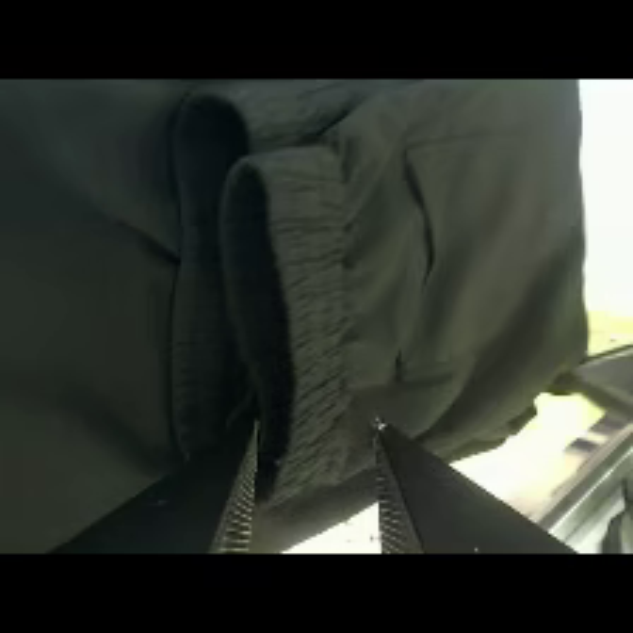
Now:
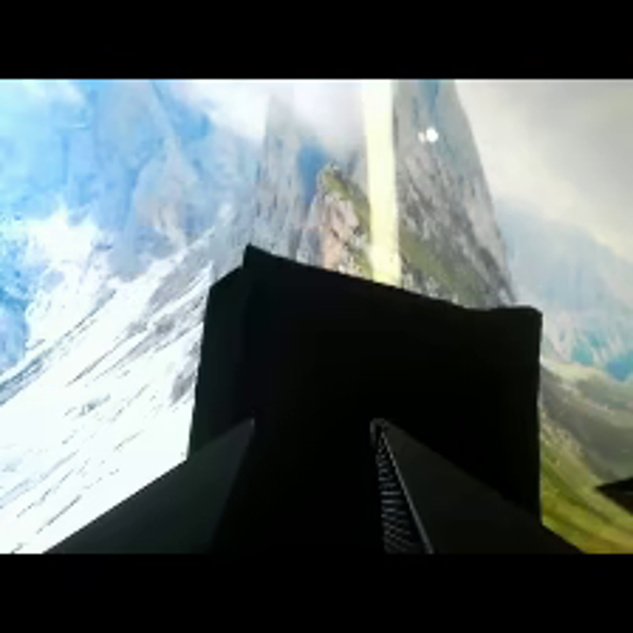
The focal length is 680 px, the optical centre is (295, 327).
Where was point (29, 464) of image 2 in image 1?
out of view
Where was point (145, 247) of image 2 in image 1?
out of view
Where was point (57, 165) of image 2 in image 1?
out of view
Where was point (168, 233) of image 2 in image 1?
out of view
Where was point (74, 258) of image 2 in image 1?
out of view
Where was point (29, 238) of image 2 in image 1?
out of view
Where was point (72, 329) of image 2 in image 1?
out of view
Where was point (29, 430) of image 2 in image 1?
out of view
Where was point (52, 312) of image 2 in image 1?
out of view
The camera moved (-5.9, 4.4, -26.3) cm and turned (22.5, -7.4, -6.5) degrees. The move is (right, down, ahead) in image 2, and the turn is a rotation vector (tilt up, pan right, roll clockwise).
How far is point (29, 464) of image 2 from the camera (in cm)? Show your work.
Match in image 1: out of view, so can't triangulate
Depth: about 39.7 cm
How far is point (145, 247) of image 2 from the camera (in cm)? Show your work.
Match in image 1: out of view, so can't triangulate
Depth: about 44.9 cm
